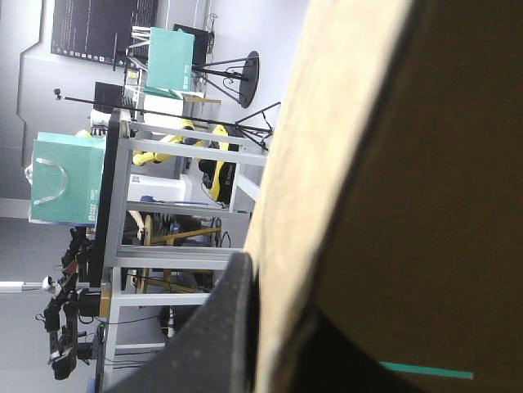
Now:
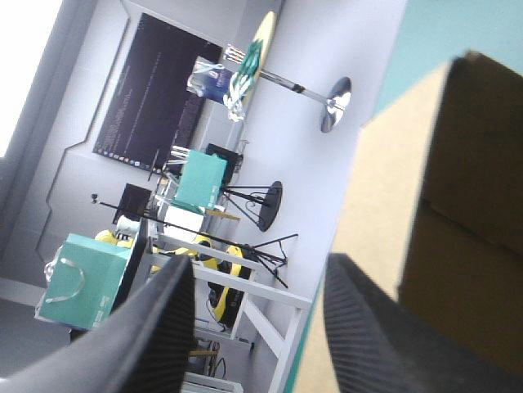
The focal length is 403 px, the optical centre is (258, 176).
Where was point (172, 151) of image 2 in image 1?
[133, 33]
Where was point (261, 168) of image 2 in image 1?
[234, 42]
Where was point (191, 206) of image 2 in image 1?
[166, 92]
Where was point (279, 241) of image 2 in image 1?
[262, 113]
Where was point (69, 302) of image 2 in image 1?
[58, 201]
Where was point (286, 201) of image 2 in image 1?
[264, 71]
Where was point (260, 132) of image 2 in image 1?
[226, 0]
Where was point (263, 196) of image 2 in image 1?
[240, 70]
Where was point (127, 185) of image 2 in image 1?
[97, 84]
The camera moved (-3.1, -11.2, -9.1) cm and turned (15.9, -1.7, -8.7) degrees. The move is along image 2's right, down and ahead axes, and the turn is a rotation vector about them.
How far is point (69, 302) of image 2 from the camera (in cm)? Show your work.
Match in image 1: (58, 201)
Lens distortion: small
With the camera's turn undone = (58, 201) rotated by (-15.9, 1.7, 8.7) degrees = (54, 285)
Parallax in y = 285 - 302 = -17 px
Pixels from centre = 285 - 176 = 109 px
Depth = (focal length × move down - pixels from centre × move ahead) / parallax = (403 × (-11.2) - 109 × (-9.1)) / (-17) = (-4513.6 - (-991.9)) / (-17) = -3521.7 / (-17) = 207.2 cm
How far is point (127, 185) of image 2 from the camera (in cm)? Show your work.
Match in image 1: (97, 84)
Lens distortion: small
With the camera's turn undone = (97, 84) rotated by (-15.9, 1.7, 8.7) degrees = (122, 176)
Parallax in y = 176 - 185 = -9 px, too small to triangulate
Estimated depth ≈ 551.5 cm
